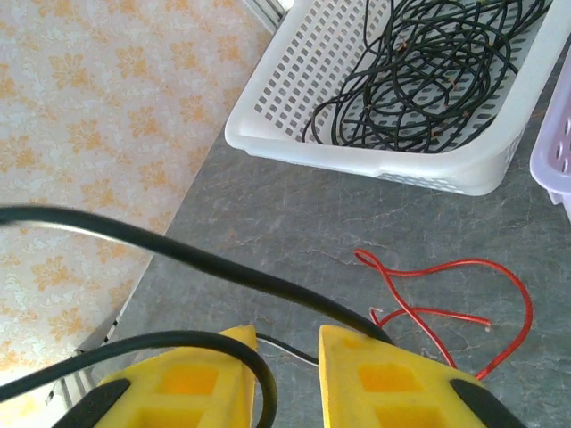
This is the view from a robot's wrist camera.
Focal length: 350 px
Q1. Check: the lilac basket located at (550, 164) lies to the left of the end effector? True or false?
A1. False.

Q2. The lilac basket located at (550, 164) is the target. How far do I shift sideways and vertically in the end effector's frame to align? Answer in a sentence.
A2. Aligning the claw with the lilac basket located at (550, 164) in the end effector's frame takes 12.3cm to the right and 2.1cm up.

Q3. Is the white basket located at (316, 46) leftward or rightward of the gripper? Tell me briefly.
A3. Hmm, right.

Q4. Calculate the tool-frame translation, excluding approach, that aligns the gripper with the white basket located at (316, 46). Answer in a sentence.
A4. It's 2.9cm to the right and 6.8cm up in the gripper's frame.

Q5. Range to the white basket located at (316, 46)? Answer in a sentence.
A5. Its depth is about 37.9cm.

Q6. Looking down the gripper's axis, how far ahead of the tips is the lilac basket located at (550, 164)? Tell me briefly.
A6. Still 8.8cm.

